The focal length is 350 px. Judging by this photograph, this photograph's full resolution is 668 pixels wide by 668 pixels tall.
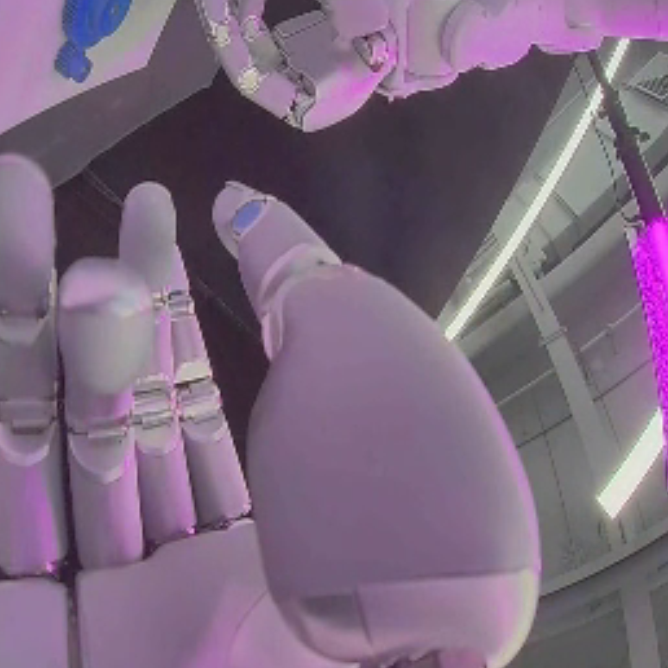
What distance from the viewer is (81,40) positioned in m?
0.155

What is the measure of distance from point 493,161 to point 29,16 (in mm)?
1313

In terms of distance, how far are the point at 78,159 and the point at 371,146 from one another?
2.979ft

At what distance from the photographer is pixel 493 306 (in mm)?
2736

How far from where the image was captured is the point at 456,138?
42.64 inches

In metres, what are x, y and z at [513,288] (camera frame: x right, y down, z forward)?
(1.391, -0.263, 2.541)

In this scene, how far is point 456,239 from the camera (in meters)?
1.253

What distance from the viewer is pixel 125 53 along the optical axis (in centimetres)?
25.1

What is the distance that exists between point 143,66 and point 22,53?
221mm

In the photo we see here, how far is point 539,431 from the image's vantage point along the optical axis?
2217mm

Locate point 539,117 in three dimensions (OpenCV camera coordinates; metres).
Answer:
(0.780, -0.607, 1.094)

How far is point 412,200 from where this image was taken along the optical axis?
115.6 cm

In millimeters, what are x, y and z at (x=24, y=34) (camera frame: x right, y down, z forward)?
(-166, -139, 114)

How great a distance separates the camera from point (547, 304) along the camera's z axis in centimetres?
204.5

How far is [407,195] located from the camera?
1143 millimetres
